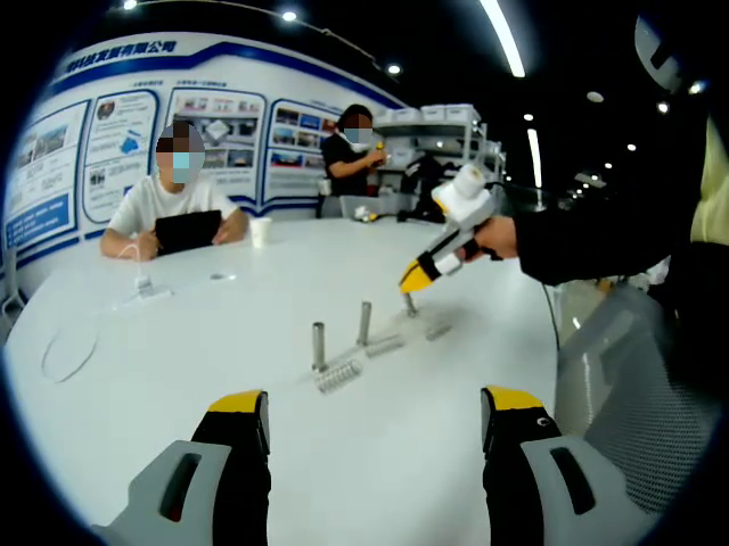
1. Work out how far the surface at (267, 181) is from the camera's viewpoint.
82.4 inches
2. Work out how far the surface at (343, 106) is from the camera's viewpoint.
92.8 inches
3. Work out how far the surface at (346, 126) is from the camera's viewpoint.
57.0 inches
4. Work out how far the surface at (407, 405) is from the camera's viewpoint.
8.4 inches
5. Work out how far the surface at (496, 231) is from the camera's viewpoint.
11.6 inches
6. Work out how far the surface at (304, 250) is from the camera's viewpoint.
26.8 inches
